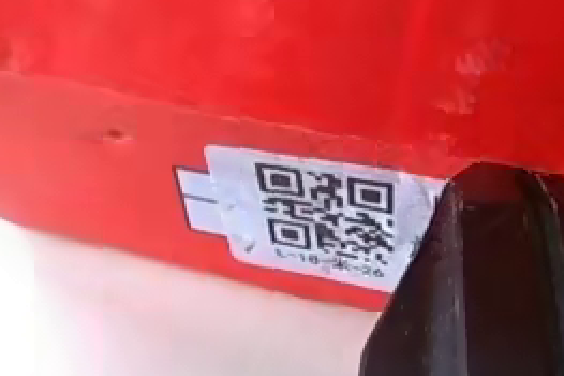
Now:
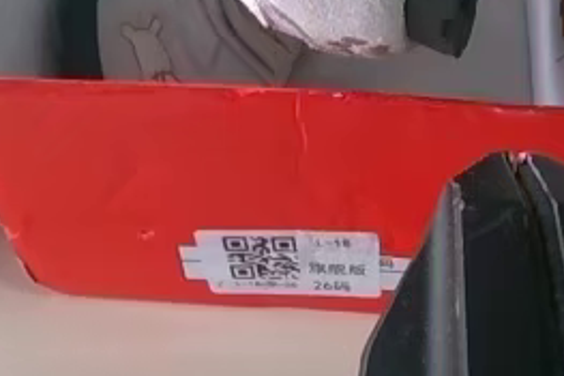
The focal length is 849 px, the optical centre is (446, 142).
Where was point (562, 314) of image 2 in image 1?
on the gripper
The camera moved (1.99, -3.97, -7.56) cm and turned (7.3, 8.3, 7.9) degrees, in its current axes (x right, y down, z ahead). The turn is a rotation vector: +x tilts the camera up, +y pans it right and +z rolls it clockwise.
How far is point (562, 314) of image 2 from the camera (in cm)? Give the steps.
Match in image 1: it moves with the camera, so can't triangulate
Depth ≈ 6.5 cm
